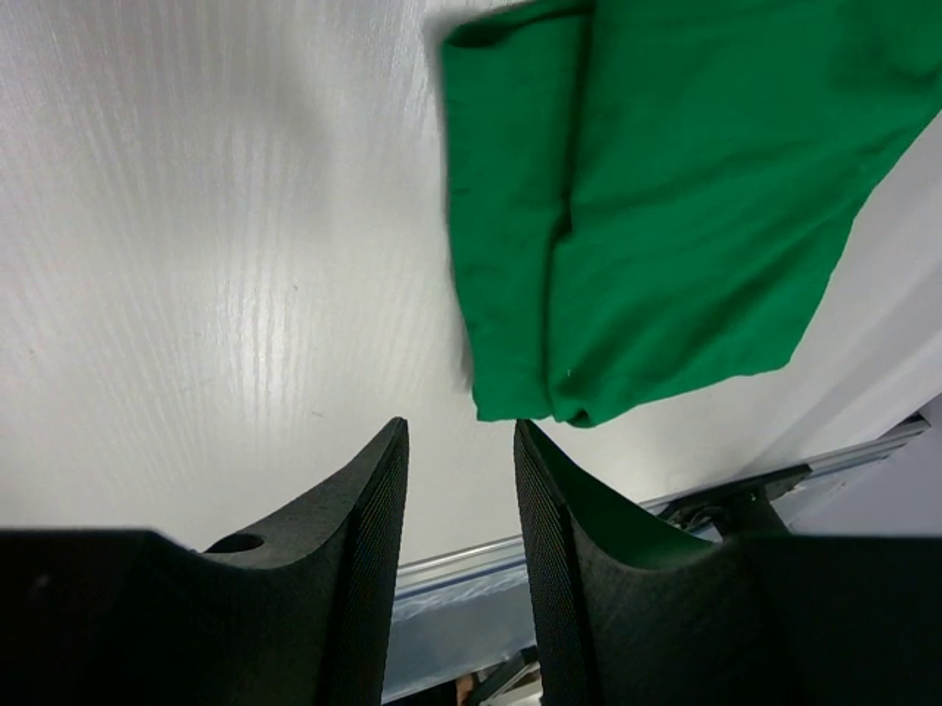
(1) how much left or right till im lined up with the green cloth at (666, 162)
Solution: My estimate is 65mm right.
(2) Estimate depth: the green cloth at (666, 162).
Solution: 181mm from the camera.
